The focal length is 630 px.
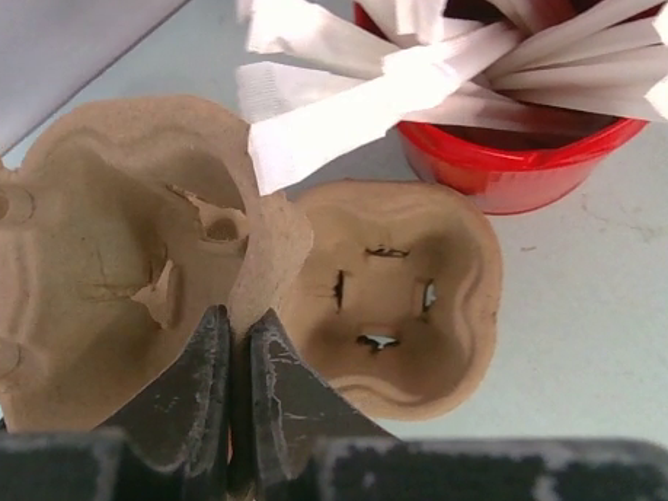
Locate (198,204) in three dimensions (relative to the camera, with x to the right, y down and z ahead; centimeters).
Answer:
(-3.8, -1.3, 17.1)

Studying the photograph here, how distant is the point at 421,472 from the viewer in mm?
33

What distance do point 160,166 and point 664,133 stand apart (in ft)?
0.894

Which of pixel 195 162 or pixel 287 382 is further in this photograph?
pixel 195 162

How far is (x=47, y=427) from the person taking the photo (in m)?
0.171

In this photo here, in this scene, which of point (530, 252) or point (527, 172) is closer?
point (527, 172)

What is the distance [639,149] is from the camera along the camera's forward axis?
1.085 feet

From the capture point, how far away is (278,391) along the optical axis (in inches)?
3.63

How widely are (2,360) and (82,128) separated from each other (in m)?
0.072

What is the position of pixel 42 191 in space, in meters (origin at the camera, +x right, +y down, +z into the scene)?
(-0.085, -0.017, 0.173)

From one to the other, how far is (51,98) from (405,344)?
0.281 m

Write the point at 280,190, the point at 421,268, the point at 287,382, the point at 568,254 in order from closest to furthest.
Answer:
the point at 287,382 → the point at 280,190 → the point at 421,268 → the point at 568,254

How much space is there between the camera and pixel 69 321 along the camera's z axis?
0.178m

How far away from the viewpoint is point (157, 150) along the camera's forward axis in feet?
0.481

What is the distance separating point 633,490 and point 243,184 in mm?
103

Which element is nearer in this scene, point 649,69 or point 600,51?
point 649,69

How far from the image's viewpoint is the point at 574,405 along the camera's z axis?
1.083 feet

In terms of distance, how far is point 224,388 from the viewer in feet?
0.314

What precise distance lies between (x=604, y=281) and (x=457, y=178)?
0.120 metres

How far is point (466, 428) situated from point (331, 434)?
0.279 metres

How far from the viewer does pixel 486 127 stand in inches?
8.43

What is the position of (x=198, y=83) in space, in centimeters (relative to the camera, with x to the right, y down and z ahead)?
(-8.6, -10.5, 38.5)

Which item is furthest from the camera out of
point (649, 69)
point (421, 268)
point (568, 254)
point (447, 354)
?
point (568, 254)
